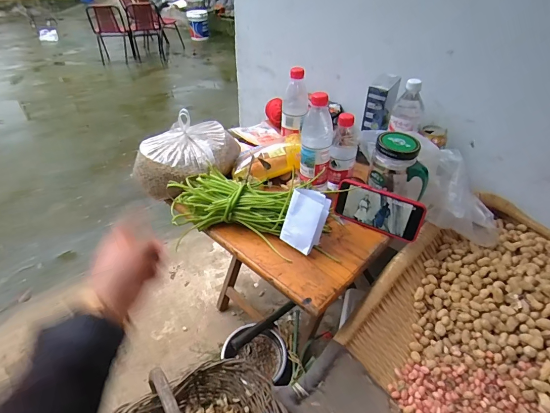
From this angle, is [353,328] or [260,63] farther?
[260,63]

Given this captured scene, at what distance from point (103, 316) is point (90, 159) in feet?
7.10

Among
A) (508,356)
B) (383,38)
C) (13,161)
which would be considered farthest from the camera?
(13,161)

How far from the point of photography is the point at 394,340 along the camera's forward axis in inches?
23.40

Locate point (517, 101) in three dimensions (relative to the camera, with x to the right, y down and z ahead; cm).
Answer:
(42.5, -18.4, 57.5)

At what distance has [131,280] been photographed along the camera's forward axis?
0.35m

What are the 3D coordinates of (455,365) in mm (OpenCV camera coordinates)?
(304, 267, 553)

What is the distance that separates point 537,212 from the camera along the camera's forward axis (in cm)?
84.2

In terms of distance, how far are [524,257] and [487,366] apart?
0.844 ft

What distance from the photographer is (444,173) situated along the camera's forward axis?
2.257 ft

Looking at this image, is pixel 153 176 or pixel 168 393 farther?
pixel 153 176

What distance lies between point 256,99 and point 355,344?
96.5 cm

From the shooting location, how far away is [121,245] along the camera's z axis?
362 millimetres

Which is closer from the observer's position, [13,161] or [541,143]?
[541,143]

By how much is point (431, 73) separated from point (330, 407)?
743 mm

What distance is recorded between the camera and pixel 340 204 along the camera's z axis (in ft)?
2.23

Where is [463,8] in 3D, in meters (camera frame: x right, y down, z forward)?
(0.352, -0.369, 0.614)

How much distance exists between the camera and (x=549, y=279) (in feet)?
1.96

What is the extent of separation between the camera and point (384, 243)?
0.62 meters

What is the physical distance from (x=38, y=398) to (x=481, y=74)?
2.626 ft

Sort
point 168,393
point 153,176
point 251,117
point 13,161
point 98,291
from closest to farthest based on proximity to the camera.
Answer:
point 98,291 → point 168,393 → point 153,176 → point 251,117 → point 13,161

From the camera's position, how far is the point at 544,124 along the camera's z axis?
0.56 m

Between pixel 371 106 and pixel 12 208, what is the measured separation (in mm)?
1789
